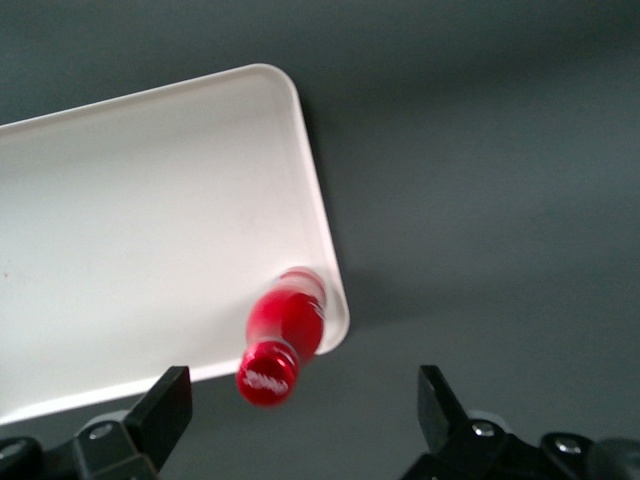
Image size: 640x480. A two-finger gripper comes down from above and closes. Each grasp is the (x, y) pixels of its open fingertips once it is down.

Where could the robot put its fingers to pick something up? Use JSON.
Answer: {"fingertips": [[233, 324], [323, 353]]}

